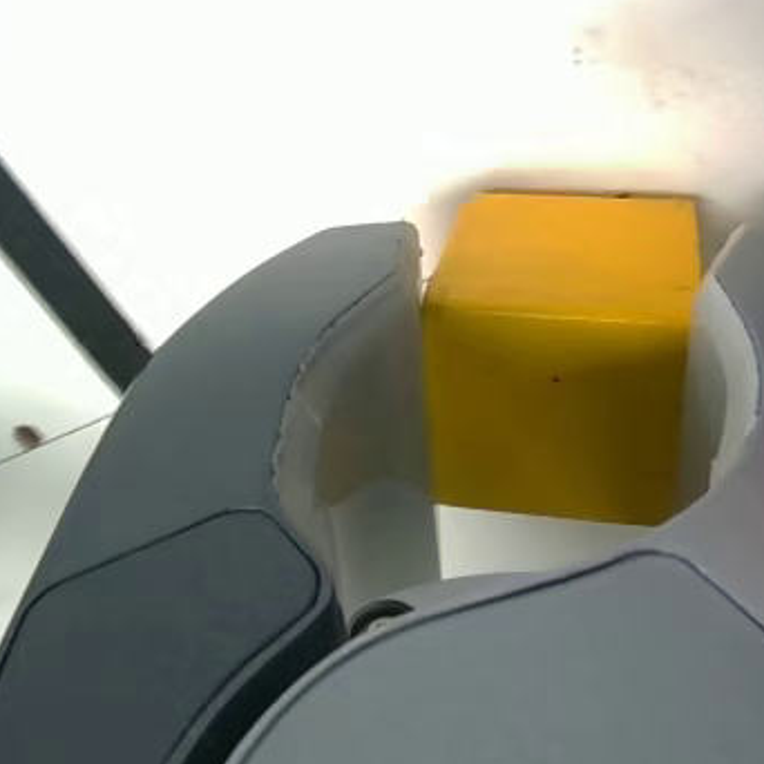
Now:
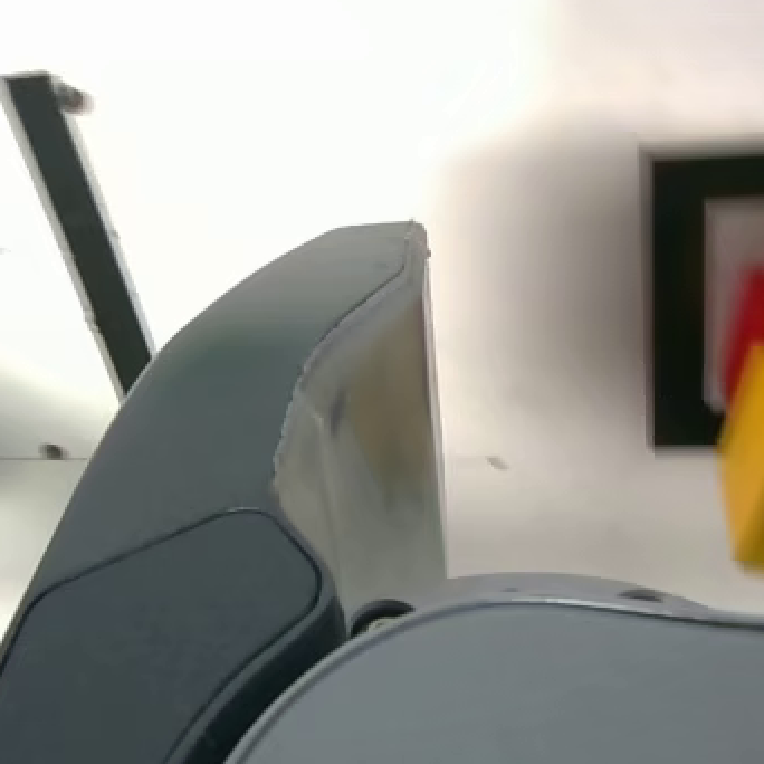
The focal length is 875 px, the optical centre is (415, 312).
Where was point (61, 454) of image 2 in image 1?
[37, 438]
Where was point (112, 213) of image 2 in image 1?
out of view
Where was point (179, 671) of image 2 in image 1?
on the gripper
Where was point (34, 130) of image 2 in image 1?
out of view
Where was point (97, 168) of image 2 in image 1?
out of view
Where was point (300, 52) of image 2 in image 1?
out of view
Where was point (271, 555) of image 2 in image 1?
on the gripper
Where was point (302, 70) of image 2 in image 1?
out of view
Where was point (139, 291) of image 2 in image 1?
out of view
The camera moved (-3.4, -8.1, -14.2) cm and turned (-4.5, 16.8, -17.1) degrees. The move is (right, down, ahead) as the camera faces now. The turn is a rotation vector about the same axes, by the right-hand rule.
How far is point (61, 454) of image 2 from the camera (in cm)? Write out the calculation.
Same point in image 1: (37, 438)
Lens distortion: small
With the camera's turn undone = (37, 438) rotated by (4.5, -16.8, 17.1) degrees = (-333, 204)
Shift in x = -333 − 61 = -394 px
Pixels from centre = -333 − 415 = -748 px
Depth = (focal length × move right − pixels from centre × move ahead) / shift = (875 × (-3.4) − (-748) × (-14.2)) / (-394) = (-2975 − 10621.6) / (-394) = -13596.6 / (-394) = 34.5 cm
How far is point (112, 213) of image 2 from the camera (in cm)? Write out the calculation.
Same point in image 1: out of view, so can't triangulate
Estimated depth ≈ 28.3 cm
